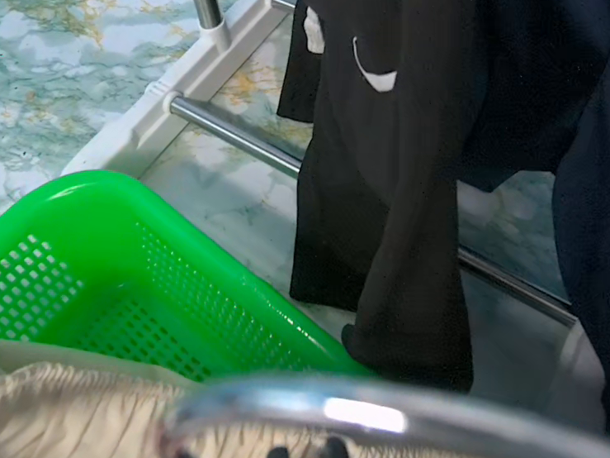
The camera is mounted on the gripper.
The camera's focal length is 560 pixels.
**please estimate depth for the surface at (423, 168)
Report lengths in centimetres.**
16.1 cm

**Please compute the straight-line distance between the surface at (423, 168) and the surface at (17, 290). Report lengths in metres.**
0.329 m

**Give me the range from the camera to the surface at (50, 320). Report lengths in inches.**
16.2 in

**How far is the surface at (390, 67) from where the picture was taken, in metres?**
0.183 m

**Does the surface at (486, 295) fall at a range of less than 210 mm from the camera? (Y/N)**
N

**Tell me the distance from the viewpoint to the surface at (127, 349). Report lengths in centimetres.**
42.1 cm

